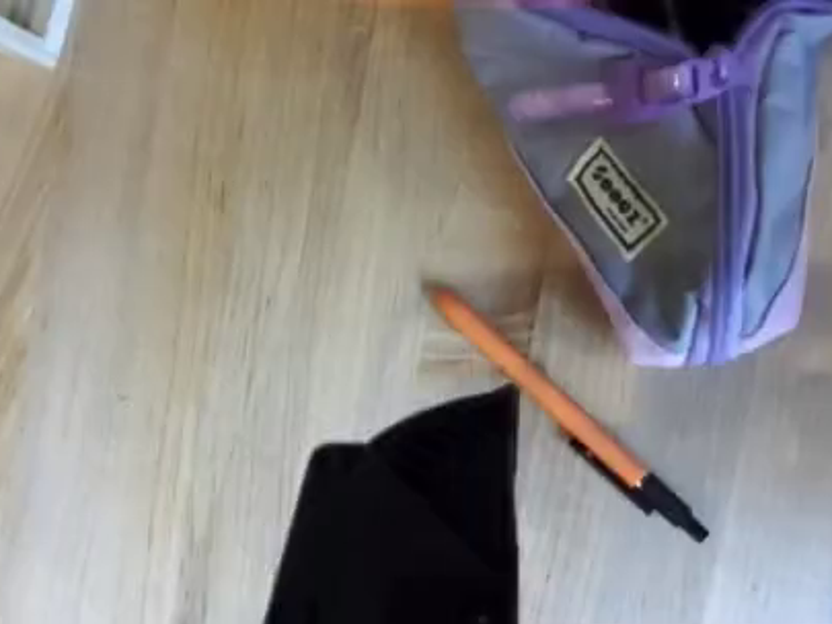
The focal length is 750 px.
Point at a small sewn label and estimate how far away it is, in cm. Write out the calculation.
Pixel: (625, 212)
Endpoints: (582, 156), (648, 241)
Apparent size = √((648 - 582)² + (241 - 156)²) = 108 px
Actual size ≈ 3.7 cm
Depth = focal length · actual size / apparent size = 750 · 3.7 / 108 = 25.7 cm
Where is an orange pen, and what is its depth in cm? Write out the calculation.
Pixel: (594, 442)
Endpoints: (427, 291), (701, 540)
Apparent size = √((701 - 427)² + (540 - 291)²) = 370 px
Actual size ≈ 15.3 cm
Depth = focal length · actual size / apparent size = 750 · 15.3 / 370 = 31.0 cm
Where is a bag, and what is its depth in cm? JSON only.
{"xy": [662, 130], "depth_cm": 23.8}
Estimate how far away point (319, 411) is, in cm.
32.7
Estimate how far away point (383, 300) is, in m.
0.321
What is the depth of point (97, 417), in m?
0.342
